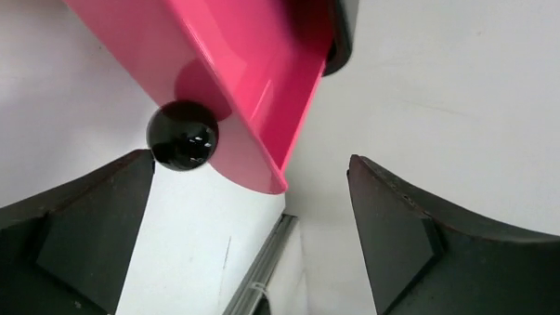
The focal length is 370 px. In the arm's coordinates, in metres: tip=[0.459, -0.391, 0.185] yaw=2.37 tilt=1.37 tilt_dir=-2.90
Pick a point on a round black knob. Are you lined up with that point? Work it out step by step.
Round black knob: at (183, 131)
Spot straight below the gripper: (204, 160)
Offset right in the picture ~ -0.013 m
Offset up in the picture ~ 0.012 m
Picture right, in the arm's axes = (cos(yaw), sin(yaw)) = (cos(2.37), sin(2.37)) = (-0.717, 0.697)
Picture up, in the arm's axes = (-sin(yaw), cos(yaw)) = (-0.697, -0.717)
Move = offset right * picture right + offset up * picture up = -0.013 * (-0.717, 0.697) + 0.012 * (-0.697, -0.717) = (0.001, -0.018) m
Target = tip + move = (0.459, -0.391) + (0.001, -0.018) = (0.460, -0.409) m
Length of the move = sqrt(0.001**2 + (-0.018)**2) = 0.018 m
Lined up (within 0.02 m)? 0.018 < 0.02, so yes
